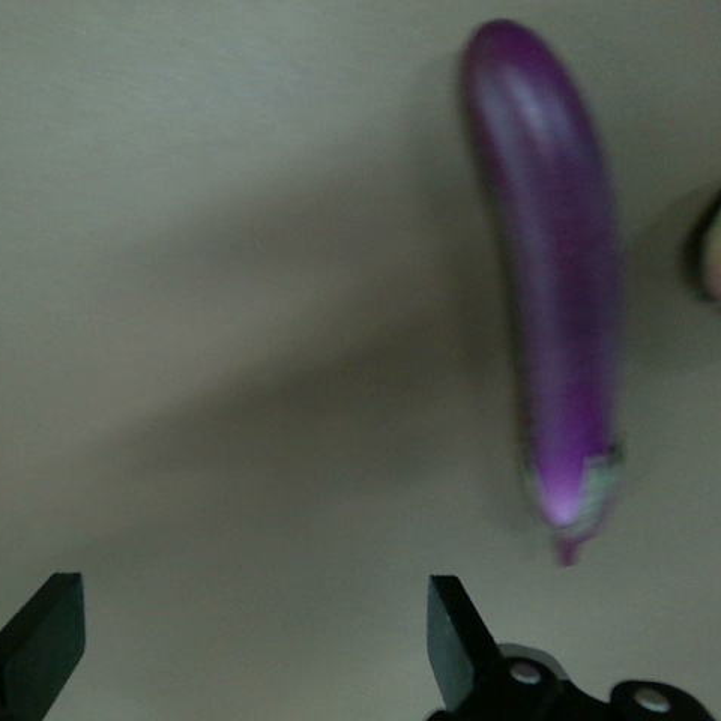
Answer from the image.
Q1. which way to nudge the arm for the long glossy purple eggplant located at x=538, y=149, left or right
A1. right

Q2. Tell me whether the long glossy purple eggplant located at x=538, y=149 is above or below the gripper axis in the wrist view, and how far. (in millimetres)
A2. 138 millimeters up

Q3. the depth at the long glossy purple eggplant located at x=538, y=149? (in millimetres)
A3. 214 millimeters

